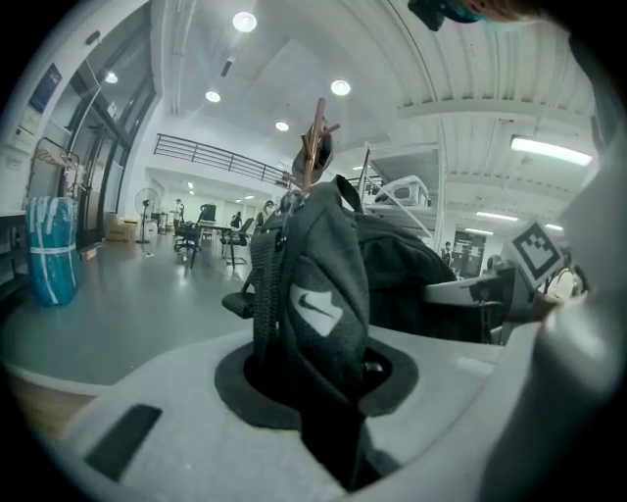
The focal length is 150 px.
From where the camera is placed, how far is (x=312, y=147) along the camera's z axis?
479 mm

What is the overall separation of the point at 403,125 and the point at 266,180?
5.733 meters

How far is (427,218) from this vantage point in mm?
952

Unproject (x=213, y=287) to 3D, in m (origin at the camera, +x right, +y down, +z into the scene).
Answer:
(-1.365, 0.544, 1.732)

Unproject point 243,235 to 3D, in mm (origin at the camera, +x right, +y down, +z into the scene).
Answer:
(-1477, -248, 2908)

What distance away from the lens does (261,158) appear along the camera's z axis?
558.2 centimetres

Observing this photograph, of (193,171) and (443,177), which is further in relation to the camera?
(193,171)

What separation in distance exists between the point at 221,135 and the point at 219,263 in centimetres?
503.4

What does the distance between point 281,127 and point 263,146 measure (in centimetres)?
112.4

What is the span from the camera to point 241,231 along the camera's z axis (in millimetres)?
2906

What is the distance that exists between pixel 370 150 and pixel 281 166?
20.773ft

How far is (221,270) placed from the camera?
93.00 inches

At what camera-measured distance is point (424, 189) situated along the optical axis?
909 mm

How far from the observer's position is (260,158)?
5.551 metres

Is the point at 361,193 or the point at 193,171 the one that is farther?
the point at 193,171

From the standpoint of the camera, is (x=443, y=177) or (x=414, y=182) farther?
(x=414, y=182)

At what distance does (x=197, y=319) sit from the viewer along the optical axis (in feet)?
3.628

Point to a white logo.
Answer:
[314, 307]
